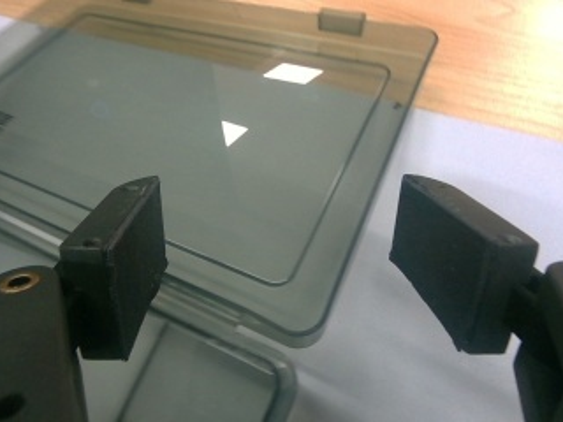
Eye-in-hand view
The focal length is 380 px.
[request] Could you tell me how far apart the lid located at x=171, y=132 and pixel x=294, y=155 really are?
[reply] 2.2 inches.
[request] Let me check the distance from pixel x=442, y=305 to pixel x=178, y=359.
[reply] 3.2 inches.
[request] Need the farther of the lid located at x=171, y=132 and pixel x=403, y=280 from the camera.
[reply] The lid located at x=171, y=132.
